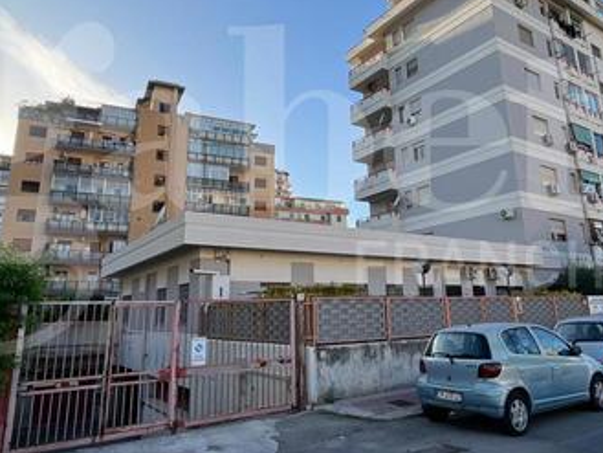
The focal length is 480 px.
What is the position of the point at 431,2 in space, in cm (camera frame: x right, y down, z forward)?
(840, -1442, 2973)

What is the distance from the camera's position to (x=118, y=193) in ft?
162

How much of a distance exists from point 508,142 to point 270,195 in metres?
35.3

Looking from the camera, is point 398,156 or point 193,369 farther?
point 398,156

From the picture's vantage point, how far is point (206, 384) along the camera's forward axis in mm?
11022

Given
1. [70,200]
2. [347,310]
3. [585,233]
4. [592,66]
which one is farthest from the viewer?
[70,200]

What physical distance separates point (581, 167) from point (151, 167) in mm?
39518

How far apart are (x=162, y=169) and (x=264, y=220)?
3653 cm

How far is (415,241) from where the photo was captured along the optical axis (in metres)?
20.4

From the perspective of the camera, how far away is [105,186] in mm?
48921

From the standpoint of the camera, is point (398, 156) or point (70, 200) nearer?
point (398, 156)

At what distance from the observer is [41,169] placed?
49.9m

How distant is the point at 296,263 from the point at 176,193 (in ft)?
111

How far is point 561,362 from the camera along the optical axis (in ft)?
27.5

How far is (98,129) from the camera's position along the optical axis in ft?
169

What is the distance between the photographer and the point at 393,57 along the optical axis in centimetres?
3189

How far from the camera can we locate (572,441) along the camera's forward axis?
23.0 ft

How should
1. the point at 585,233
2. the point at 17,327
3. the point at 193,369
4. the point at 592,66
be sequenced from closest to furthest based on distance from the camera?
1. the point at 17,327
2. the point at 193,369
3. the point at 585,233
4. the point at 592,66

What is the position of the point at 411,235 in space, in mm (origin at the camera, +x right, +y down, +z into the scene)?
(4722, 336, 20500)

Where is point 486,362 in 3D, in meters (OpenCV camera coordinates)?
(2.85, 2.05, 7.47)

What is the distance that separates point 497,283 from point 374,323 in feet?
45.6

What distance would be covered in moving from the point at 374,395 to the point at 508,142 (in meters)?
17.9

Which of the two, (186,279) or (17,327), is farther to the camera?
(186,279)
